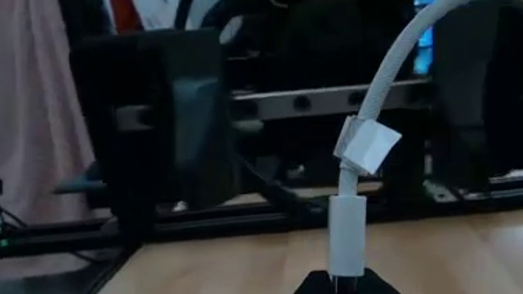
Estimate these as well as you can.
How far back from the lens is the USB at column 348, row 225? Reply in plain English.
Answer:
Close to 10.0 cm.
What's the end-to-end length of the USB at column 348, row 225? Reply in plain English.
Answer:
It's 1.8 cm long.
